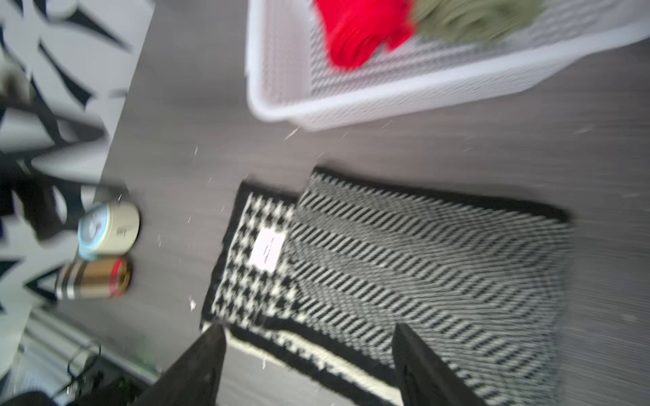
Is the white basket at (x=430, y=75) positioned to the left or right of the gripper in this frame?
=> Right, as far as I can tell.
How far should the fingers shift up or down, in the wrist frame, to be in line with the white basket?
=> 3.7 in up in the wrist view.
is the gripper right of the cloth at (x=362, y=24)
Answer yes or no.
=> No.
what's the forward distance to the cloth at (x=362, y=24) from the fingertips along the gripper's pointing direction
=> Around 10.5 in forward.
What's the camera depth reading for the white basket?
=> Close to 7.8 in.
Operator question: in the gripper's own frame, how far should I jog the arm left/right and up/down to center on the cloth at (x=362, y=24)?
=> You'd move 2.0 in right and 5.7 in up.
